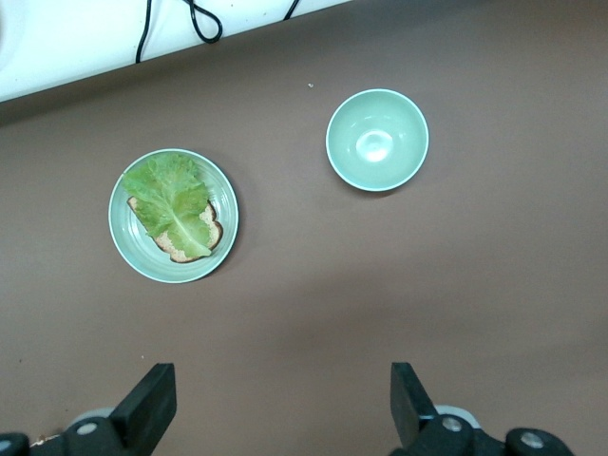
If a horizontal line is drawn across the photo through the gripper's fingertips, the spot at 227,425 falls below it.
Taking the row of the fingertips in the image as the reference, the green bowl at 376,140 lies above it.
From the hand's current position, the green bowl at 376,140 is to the right.
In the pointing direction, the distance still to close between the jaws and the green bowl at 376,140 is 380 mm.
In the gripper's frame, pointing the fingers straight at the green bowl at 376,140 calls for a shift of 110 mm to the right and 162 mm up.
